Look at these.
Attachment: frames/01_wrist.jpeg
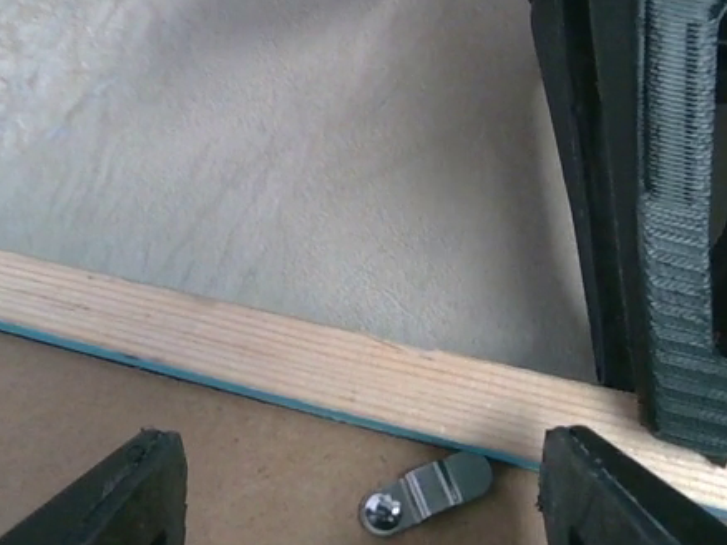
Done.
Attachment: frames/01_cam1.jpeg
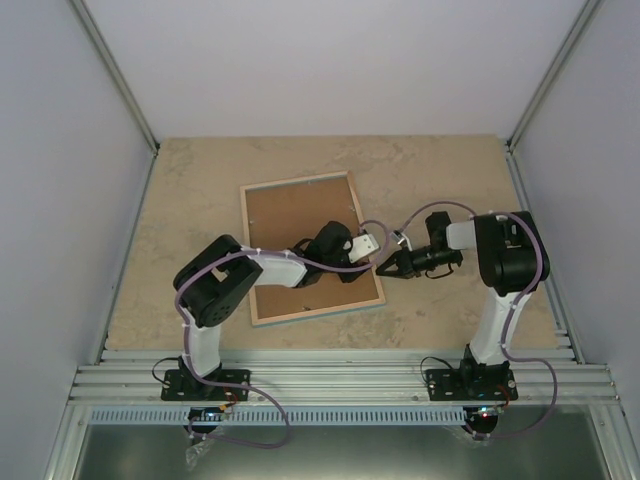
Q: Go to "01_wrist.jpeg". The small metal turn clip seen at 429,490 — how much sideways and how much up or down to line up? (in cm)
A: right: 1.1, down: 1.5
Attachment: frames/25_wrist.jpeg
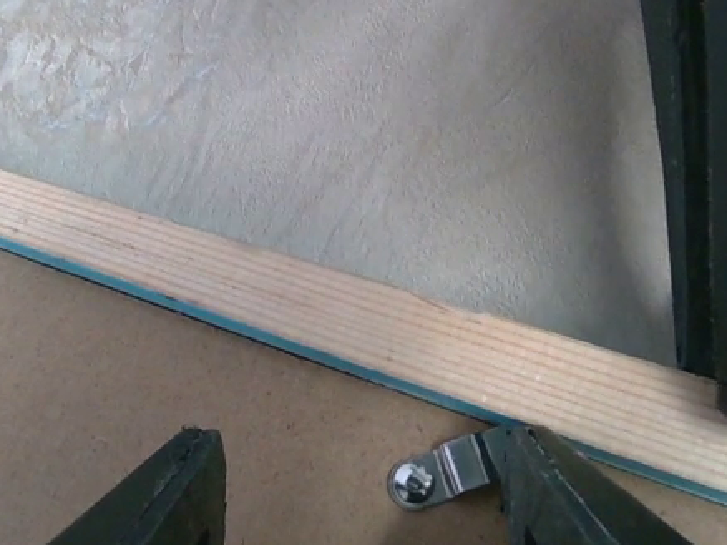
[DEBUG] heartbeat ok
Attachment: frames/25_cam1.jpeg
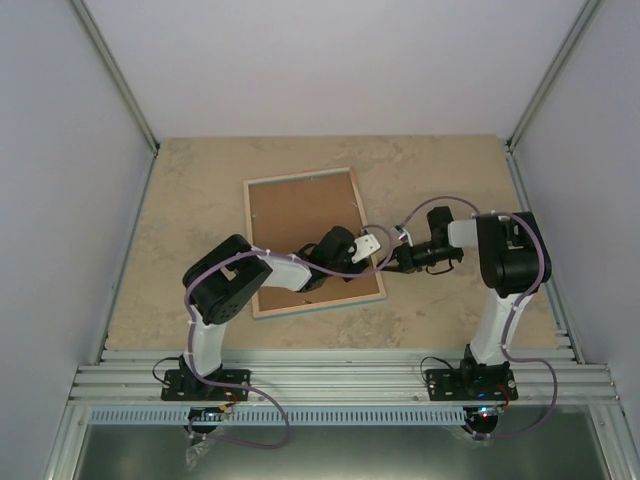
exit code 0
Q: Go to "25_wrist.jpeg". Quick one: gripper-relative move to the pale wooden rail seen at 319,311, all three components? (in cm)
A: left: 0.8, up: 1.1, forward: 2.6
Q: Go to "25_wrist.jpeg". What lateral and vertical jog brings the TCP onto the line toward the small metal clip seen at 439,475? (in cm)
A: right: 1.2, down: 0.8
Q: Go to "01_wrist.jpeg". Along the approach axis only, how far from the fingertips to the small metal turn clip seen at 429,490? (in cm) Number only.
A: 1.0
